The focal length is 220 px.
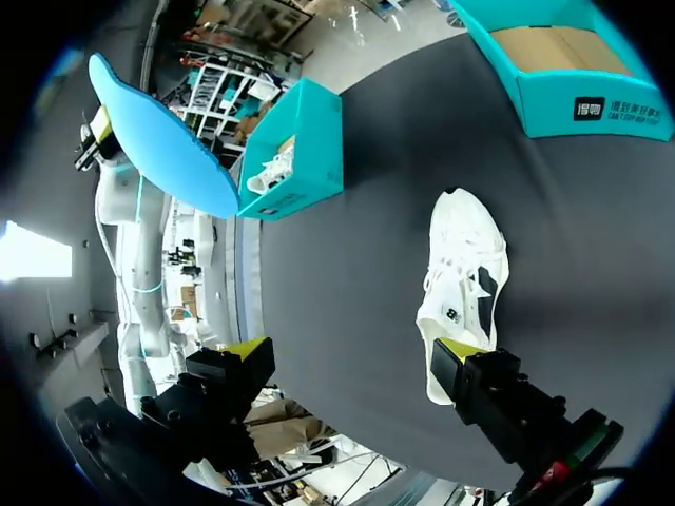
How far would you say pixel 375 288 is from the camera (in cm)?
42.8

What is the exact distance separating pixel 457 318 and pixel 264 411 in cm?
151.7

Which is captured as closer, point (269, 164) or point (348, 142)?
point (348, 142)

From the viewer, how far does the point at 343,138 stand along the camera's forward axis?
0.494 m

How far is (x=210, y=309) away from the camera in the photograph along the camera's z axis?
182.6 cm

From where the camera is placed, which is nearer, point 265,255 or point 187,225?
point 265,255

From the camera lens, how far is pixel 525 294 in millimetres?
240

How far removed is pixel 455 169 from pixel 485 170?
5.3 centimetres

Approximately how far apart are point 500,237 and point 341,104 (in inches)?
20.54

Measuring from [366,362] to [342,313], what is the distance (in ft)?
0.405

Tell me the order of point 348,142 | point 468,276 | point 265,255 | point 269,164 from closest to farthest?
point 468,276, point 348,142, point 269,164, point 265,255

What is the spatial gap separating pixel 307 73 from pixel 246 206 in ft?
9.327

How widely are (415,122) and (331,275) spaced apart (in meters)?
0.383

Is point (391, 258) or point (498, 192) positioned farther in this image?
point (391, 258)

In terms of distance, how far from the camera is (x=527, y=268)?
23.9 centimetres

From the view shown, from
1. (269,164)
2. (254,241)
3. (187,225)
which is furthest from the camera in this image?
(187,225)

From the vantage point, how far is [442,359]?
9.4 cm

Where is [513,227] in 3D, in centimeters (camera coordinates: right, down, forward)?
(22.6, -4.6, 25.5)

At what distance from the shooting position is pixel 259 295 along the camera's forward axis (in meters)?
0.836

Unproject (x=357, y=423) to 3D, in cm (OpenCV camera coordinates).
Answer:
(0.7, 42.1, 45.7)

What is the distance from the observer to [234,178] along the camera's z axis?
1.248 meters

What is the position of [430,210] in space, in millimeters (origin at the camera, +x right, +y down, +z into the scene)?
(128, -82, 348)

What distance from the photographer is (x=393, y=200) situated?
1.312ft
